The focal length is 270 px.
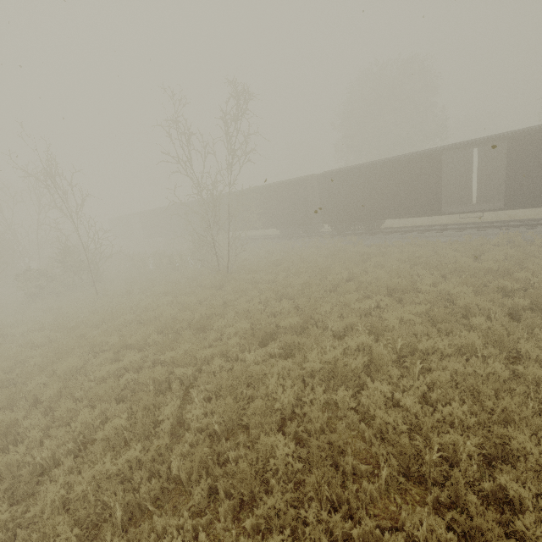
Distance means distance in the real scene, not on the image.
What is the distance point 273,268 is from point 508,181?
12805mm

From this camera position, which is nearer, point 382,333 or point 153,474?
point 153,474

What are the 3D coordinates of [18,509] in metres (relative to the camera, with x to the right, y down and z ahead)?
(-4.04, 3.81, 4.34)

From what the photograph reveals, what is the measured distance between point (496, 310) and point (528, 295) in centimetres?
113

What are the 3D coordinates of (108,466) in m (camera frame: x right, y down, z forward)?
(-2.65, 3.19, 4.43)

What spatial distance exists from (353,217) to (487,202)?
8066mm

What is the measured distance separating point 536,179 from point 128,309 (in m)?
20.8

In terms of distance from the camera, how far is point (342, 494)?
12.4 ft

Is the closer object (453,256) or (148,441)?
(148,441)

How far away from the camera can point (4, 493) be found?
4.93m

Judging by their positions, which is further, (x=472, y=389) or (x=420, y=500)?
(x=472, y=389)

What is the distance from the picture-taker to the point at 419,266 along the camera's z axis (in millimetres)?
12297

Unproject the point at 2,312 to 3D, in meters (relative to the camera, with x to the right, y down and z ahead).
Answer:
(-16.01, 2.45, 16.14)

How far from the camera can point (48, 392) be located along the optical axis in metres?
6.93

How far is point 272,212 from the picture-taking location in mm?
23547

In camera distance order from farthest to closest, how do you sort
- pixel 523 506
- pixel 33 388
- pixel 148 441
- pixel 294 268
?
pixel 294 268, pixel 33 388, pixel 148 441, pixel 523 506

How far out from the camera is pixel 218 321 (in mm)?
9422

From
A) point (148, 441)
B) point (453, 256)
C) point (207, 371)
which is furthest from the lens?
point (453, 256)

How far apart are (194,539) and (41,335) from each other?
1141cm

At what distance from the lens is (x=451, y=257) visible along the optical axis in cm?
1257

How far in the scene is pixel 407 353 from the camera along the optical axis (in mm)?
6469

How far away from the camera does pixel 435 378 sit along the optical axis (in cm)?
545
